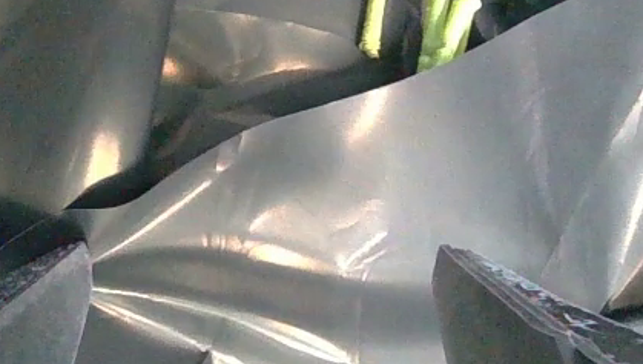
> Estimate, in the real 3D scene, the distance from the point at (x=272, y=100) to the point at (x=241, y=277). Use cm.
4.9
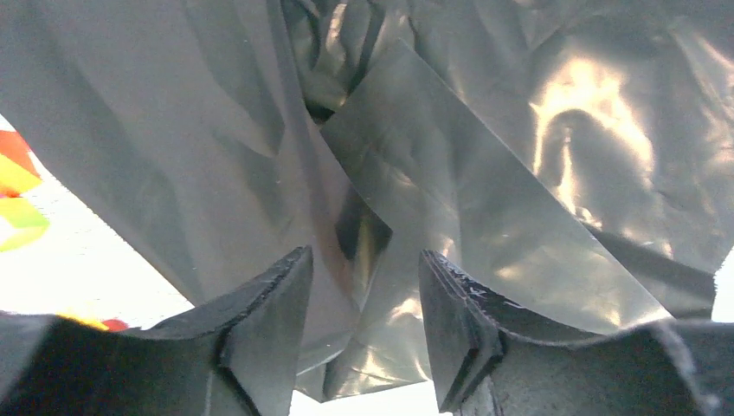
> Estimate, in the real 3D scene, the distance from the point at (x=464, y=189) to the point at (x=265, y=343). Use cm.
15.8
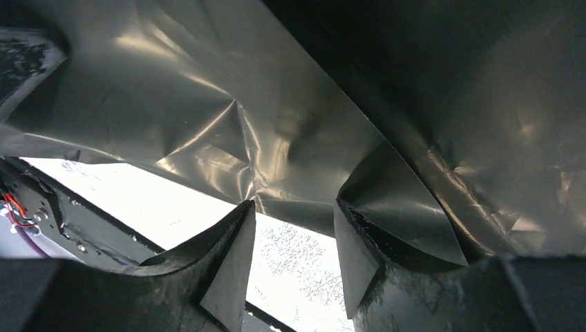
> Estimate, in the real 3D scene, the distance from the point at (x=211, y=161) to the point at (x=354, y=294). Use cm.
11.5
